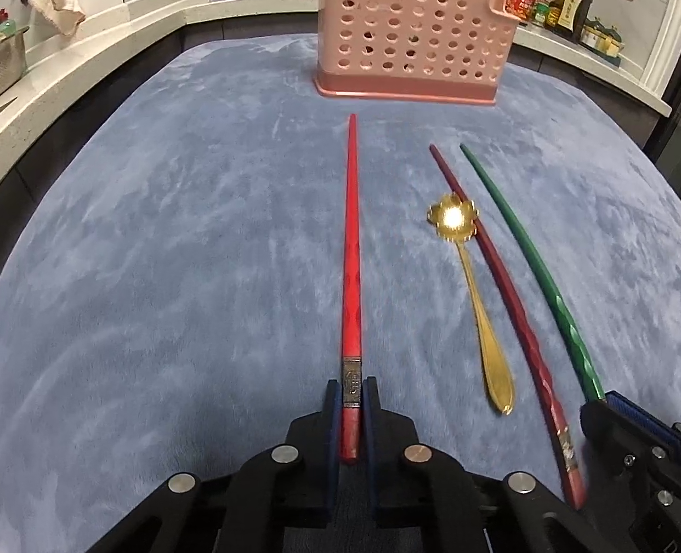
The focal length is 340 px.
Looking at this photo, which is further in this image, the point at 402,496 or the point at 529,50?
the point at 529,50

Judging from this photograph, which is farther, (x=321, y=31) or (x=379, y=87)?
(x=379, y=87)

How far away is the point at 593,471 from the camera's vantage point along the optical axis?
0.102 metres

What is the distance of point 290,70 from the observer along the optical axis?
31.4 cm

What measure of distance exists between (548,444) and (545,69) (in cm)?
85.2

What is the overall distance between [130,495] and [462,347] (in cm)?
15.7

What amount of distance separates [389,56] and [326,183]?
15.1 centimetres

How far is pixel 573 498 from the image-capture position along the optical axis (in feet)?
0.307

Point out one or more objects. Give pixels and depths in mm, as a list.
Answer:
- blue cloth [158,273]: 156 mm
- bright red chopstick [351,251]: 166 mm
- gold spoon [479,302]: 154 mm
- pink perforated utensil basket [408,27]: 221 mm
- dark red chopstick [513,301]: 151 mm

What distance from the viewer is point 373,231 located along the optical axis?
177 millimetres

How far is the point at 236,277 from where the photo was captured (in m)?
0.156

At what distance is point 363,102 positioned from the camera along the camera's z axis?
0.881ft

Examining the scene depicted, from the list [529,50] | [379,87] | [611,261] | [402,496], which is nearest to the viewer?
[402,496]

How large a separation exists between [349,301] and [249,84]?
269 mm

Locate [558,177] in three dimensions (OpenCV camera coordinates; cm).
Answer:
(17.9, -8.6, 22.9)

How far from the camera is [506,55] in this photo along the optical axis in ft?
0.824

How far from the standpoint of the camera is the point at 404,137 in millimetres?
236

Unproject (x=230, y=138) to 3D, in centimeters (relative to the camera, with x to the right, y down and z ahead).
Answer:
(-8.2, -10.4, 22.8)
